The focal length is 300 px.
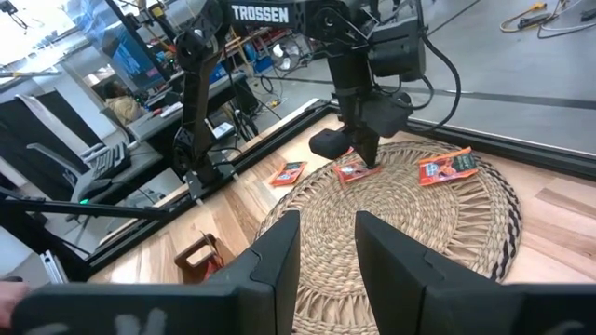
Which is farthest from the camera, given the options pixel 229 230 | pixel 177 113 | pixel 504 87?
pixel 504 87

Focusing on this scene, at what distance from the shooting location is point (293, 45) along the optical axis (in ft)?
18.030

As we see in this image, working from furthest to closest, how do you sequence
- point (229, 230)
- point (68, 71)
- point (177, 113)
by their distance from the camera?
point (68, 71), point (177, 113), point (229, 230)

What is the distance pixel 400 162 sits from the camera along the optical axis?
50.8cm

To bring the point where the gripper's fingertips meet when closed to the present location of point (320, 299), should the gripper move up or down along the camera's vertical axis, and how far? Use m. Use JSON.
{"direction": "down", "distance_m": 0.138}

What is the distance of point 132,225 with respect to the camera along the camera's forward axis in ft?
2.525

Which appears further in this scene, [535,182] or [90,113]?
[90,113]

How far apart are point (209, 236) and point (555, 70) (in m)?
2.765

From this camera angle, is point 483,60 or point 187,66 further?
point 483,60

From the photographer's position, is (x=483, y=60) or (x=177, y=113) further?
(x=483, y=60)

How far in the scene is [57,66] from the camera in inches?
160.11

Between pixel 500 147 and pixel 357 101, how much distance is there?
0.689 feet

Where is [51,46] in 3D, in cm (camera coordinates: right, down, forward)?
(-330.4, -164.9, 398.9)

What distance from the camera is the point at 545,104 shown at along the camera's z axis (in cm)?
194.0

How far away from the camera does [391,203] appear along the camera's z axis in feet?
1.441

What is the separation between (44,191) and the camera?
10.046 feet

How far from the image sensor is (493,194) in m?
0.372

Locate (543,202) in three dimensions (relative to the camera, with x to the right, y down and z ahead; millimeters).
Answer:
(274, 37, 337)

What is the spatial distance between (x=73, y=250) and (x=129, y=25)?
940 millimetres

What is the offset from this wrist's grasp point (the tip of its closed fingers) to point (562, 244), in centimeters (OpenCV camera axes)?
(24.6, 5.4, 18.4)

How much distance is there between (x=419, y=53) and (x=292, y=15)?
0.570 feet

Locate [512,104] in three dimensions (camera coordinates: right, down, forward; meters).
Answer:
(1.483, -0.455, 2.092)

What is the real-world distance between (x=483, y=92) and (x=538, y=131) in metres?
0.713

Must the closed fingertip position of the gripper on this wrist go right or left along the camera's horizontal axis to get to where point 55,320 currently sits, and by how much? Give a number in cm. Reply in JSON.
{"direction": "left", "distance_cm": 4.1}

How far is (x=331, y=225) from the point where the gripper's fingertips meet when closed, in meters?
0.362

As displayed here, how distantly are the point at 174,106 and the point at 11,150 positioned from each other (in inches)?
113.94

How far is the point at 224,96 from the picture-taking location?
3.726 ft
